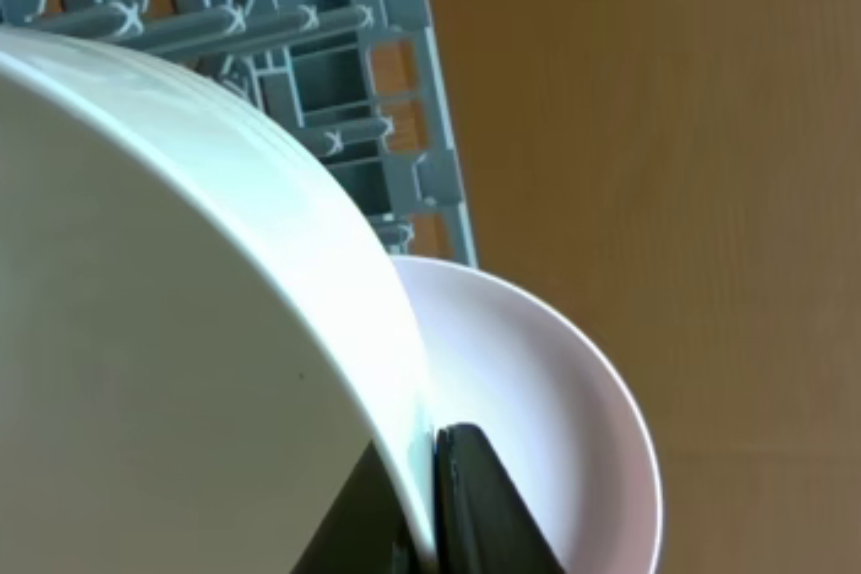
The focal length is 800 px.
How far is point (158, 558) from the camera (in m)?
0.139
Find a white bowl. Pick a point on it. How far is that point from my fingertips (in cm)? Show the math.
Where the fingertips would meet: at (425, 468), depth ~ 9.5 cm
White bowl: at (528, 383), depth ~ 28.5 cm
Forward = object depth - fingertip depth = 28.5 - 9.5 = 19.0 cm
Right of the fingertips ~ 3.7 cm
Down from the fingertips ~ 4.0 cm
Straight-line distance = sqrt(forward**2 + right**2 + down**2) = sqrt(19.0**2 + 3.7**2 + 4.0**2) = 19.8 cm
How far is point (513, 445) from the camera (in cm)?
29.0
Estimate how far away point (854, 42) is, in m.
0.506
